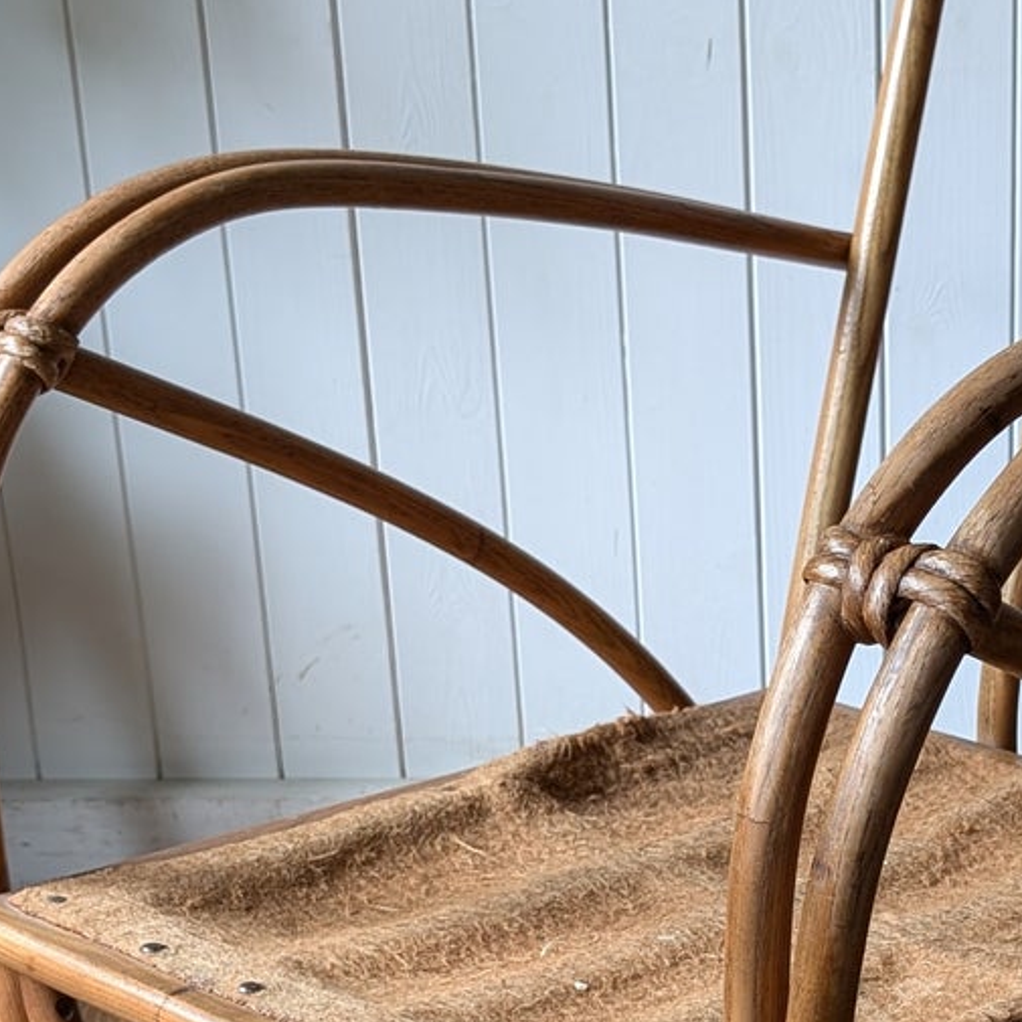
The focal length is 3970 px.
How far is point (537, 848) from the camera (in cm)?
178.6
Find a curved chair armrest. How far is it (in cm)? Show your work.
Location: (359, 185)
Edge pixels: (1, 274), (844, 233)
Size in the image = √((844 - 1)² + (274 - 233)²) = 844 px
Real size ≈ 37.1 cm
Distance from the camera = focal length · real size / size in the image = 3970 · 37.1 / 844 = 174.5 cm
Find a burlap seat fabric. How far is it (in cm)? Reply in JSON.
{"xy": [634, 919], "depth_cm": 172.3}
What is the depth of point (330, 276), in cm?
227.7
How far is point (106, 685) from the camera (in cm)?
240.3
